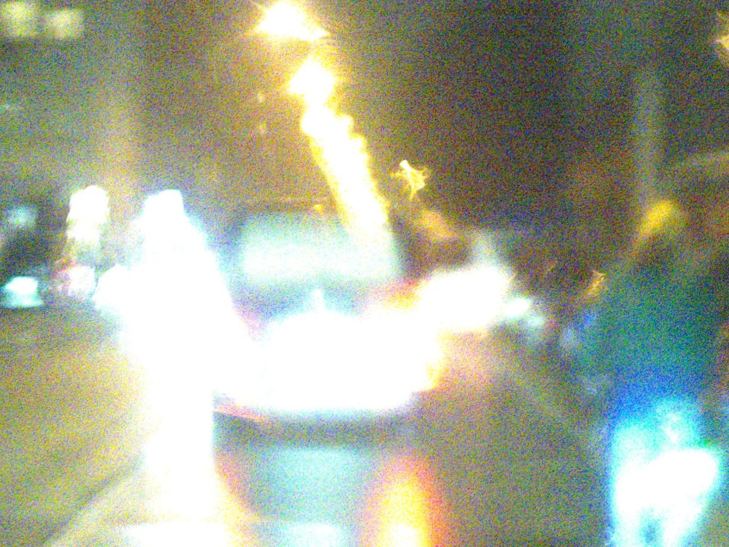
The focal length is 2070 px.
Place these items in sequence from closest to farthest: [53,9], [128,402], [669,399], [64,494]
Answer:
[669,399] < [64,494] < [128,402] < [53,9]

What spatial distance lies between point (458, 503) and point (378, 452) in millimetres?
3686

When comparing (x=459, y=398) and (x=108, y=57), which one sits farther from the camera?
(x=108, y=57)

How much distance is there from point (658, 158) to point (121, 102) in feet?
68.0

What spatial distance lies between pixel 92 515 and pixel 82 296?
38.9 meters

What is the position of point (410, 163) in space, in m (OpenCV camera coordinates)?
(1.39, -3.27, 62.09)

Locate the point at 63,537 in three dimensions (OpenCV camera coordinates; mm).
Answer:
(-1634, 1421, 11219)

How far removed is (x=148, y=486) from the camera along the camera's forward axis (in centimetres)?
1337

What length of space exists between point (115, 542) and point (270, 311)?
6.10 m

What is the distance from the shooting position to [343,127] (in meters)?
61.9

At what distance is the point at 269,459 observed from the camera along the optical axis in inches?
673

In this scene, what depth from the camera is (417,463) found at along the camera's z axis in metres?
17.1

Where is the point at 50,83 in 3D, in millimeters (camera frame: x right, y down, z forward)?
(-11603, -6972, 76464)

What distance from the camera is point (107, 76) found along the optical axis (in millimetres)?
77318

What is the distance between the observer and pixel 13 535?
11.0 meters

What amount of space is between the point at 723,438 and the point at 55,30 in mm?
69360

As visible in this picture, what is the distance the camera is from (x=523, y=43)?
235 ft

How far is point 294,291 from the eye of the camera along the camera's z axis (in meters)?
17.1

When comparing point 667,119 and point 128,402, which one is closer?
point 128,402

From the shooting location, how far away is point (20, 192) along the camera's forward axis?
6530cm

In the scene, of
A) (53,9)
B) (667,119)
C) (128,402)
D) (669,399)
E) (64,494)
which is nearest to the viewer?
(669,399)

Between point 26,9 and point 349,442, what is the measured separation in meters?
61.7

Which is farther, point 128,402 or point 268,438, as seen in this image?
point 128,402
